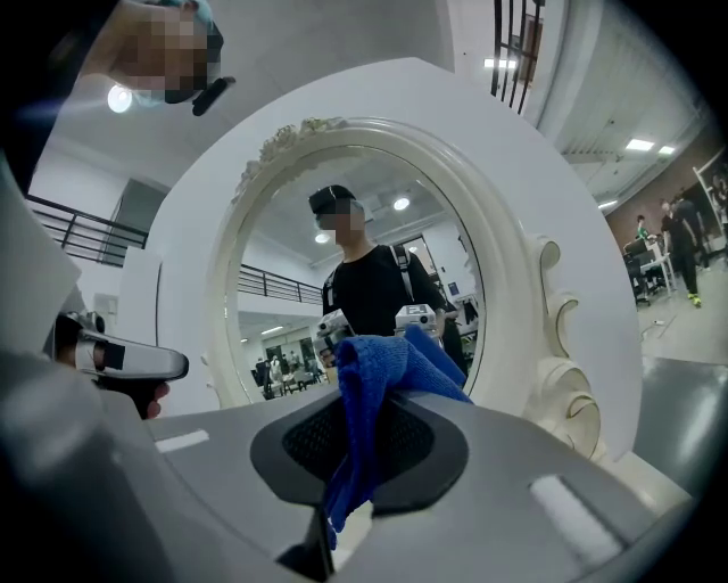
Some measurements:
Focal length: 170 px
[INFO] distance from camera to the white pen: Not visible.
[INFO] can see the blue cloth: True.
